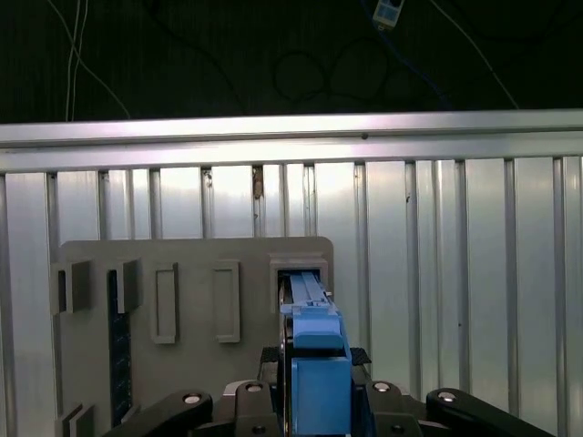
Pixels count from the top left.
> distance the surface at (x=38, y=31) and the surface at (x=285, y=108)
In cm, please.
79.5
> distance the surface at (x=210, y=289) and the blue carrier @ (x=314, y=337)
In cm, please.
16.0
> distance the surface at (x=557, y=363) and the surface at (x=344, y=75)
In cm, please.
99.9
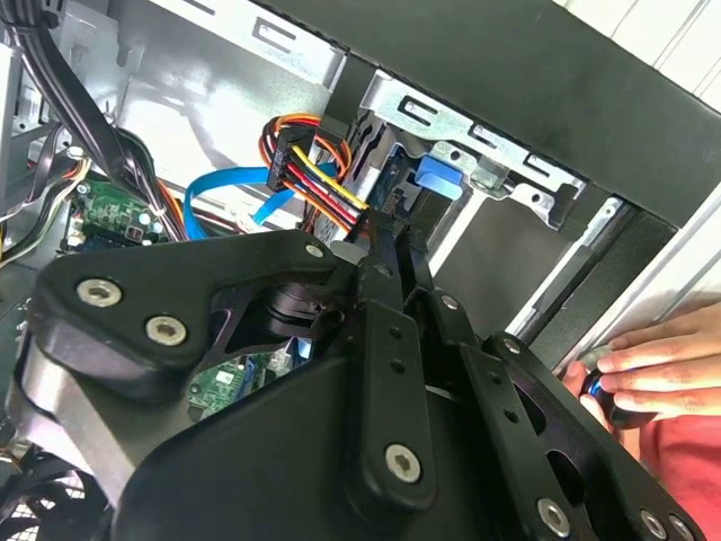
> distance the surface at (x=224, y=133) and the disk @ (x=434, y=182)
In cm, please.
19.6
> distance the surface at (x=655, y=328) and the surface at (x=554, y=497)
In cm, please.
40.1
> distance the surface at (x=625, y=331) and the surface at (x=706, y=364)
In cm, please.
7.2
